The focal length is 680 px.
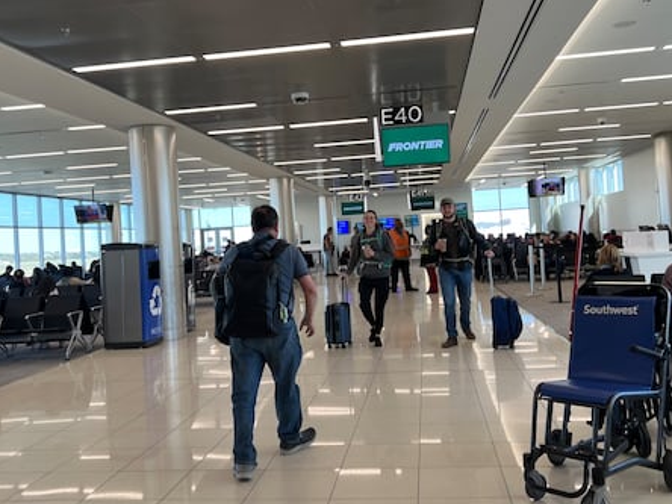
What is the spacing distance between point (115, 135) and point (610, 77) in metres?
9.08

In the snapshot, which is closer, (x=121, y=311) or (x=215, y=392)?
(x=215, y=392)

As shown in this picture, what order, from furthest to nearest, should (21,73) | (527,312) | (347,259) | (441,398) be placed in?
1. (527,312)
2. (347,259)
3. (21,73)
4. (441,398)

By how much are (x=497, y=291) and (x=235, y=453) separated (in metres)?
12.0

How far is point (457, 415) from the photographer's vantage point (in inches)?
196

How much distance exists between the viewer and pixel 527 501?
3364 mm

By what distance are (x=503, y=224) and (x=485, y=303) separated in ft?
91.5

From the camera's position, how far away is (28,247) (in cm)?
2683

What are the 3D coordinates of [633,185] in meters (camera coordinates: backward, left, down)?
(-23.57, -10.31, -2.32)

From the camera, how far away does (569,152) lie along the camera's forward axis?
867 inches

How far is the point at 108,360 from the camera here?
8.71 meters

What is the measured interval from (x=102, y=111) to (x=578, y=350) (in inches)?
306

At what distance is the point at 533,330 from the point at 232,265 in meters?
6.04

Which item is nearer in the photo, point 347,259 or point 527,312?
point 347,259

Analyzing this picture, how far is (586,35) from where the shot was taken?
854 cm

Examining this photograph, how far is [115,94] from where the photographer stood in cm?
861

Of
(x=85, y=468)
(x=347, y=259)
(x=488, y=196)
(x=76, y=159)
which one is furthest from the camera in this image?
(x=488, y=196)

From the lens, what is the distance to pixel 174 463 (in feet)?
13.9

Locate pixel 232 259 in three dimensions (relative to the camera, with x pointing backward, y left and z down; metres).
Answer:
(-3.93, 0.60, 0.04)

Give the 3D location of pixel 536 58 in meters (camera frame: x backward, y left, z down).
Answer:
(-8.14, -2.43, -2.35)

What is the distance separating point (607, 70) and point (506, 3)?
5208mm

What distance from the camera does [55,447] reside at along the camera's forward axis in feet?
15.7
